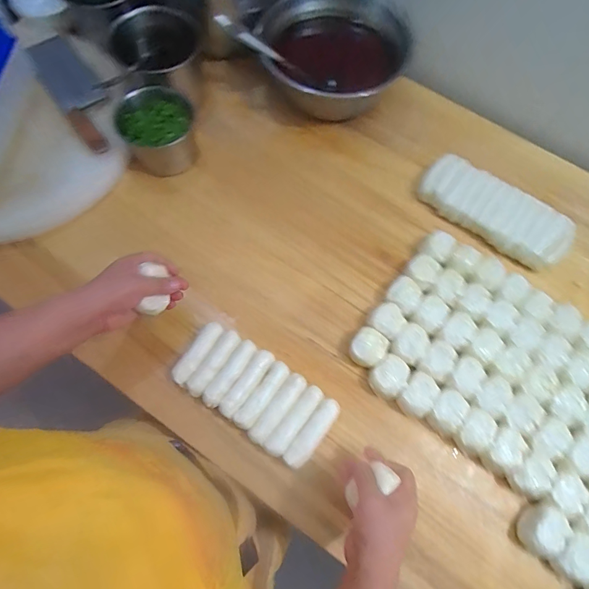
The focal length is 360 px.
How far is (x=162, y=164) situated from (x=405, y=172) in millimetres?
426

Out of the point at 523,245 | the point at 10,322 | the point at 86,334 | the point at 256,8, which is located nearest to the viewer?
the point at 10,322

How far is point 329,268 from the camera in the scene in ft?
1.999

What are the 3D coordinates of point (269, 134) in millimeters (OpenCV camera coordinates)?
(-46, -289, 695)

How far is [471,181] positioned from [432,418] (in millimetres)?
401

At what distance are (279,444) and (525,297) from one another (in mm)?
434

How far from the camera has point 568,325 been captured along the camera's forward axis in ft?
1.782

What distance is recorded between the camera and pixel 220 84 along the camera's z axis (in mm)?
743

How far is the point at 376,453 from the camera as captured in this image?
1.430 feet

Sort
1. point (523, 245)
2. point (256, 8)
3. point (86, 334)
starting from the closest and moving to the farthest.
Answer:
point (86, 334)
point (523, 245)
point (256, 8)

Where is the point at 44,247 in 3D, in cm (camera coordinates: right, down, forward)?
(-40.0, -7.3, 58.5)

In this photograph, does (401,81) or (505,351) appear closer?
(505,351)

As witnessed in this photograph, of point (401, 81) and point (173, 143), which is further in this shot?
point (401, 81)

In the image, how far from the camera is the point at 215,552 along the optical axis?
1.024ft

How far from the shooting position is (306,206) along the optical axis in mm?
646

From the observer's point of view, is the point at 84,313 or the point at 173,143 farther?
the point at 173,143

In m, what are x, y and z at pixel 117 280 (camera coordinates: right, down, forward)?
(-0.219, -0.015, 0.448)

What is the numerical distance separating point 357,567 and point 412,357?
0.910 feet

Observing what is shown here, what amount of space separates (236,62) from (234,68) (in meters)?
0.011

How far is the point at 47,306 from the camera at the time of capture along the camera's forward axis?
39.6 centimetres

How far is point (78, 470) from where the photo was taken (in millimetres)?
258

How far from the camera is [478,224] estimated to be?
610 millimetres

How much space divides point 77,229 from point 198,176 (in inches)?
8.65
